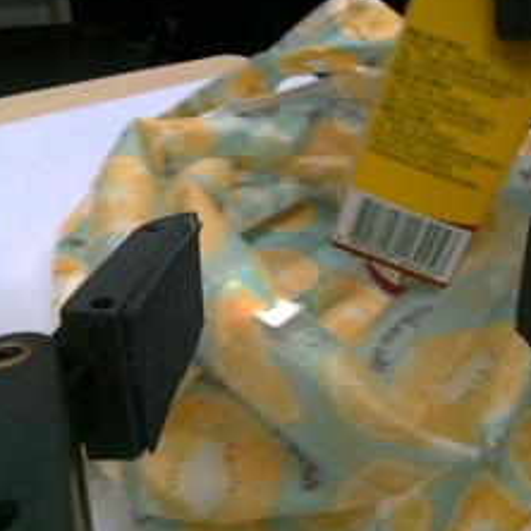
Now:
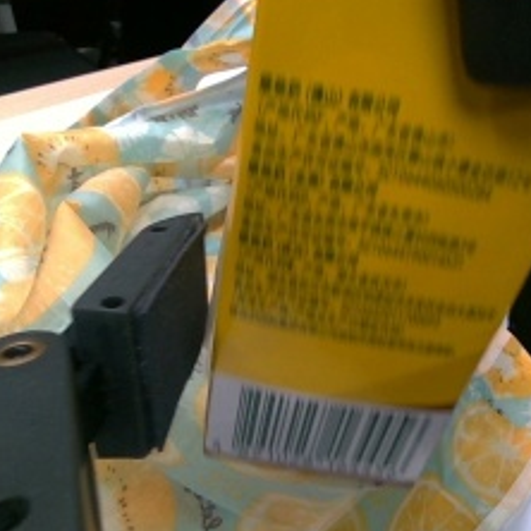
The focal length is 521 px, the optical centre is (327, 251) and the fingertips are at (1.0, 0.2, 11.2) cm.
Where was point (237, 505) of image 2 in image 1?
[343, 467]
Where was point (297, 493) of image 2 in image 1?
[406, 459]
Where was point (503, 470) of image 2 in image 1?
out of view
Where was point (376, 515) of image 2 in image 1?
[441, 499]
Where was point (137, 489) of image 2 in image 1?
[243, 447]
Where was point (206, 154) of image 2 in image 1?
[284, 151]
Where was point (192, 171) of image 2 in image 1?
[267, 166]
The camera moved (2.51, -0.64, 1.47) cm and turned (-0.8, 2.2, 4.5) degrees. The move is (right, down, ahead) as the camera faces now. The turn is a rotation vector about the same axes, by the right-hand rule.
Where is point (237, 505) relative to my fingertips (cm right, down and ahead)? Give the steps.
Match in image 1: (343, 467)
Lens distortion: small
With the camera's turn undone = (343, 467) rotated by (0.8, -2.2, -4.5) degrees = (339, 457)
Parallax in x = 339 - 237 = 102 px
Pixels from centre = 339 - 327 = 12 px
Depth = (focal length * move right - pixels from centre * move ahead) / parallax = (521 * 2.51 - 12 * 1.47) / 102 = (1307.71 - 17.64) / 102 = 1290.07 / 102 = 12.6 cm
Right of the camera = (x - centre x) * depth / focal length = (237 - 327) * 12.6 / 521 = -2.2 cm
Down from the camera = (y - centre y) * depth / focal length = (505 - 251) * 12.6 / 521 = 6.1 cm
From the fingertips = (right, down, depth) - fingertips = (-2.2, 6.1, 12.6) - (1.0, 0.2, 11.2) = (-3.2, 5.9, 1.4) cm
Is that point where the fingertips would close? no
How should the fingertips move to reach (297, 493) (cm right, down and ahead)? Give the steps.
Match in image 1: (406, 459)
Lens distortion: small
With the camera's turn undone = (406, 459) rotated by (0.8, -2.2, -4.5) degrees = (401, 444)
Parallax in x = 401 - 297 = 104 px
Pixels from centre = 401 - 327 = 74 px
Depth = (focal length * move right - pixels from centre * move ahead) / parallax = (521 * 2.51 - 74 * 1.47) / 104 = (1307.71 - 108.78) / 104 = 1198.93 / 104 = 11.5 cm
Right of the camera = (x - centre x) * depth / focal length = (297 - 327) * 11.5 / 521 = -0.7 cm
Down from the camera = (y - centre y) * depth / focal length = (493 - 251) * 11.5 / 521 = 5.3 cm
From the fingertips = (right, down, depth) - fingertips = (-0.7, 5.3, 11.5) - (1.0, 0.2, 11.2) = (-1.7, 5.1, 0.3) cm
Is that point where the fingertips would close? no
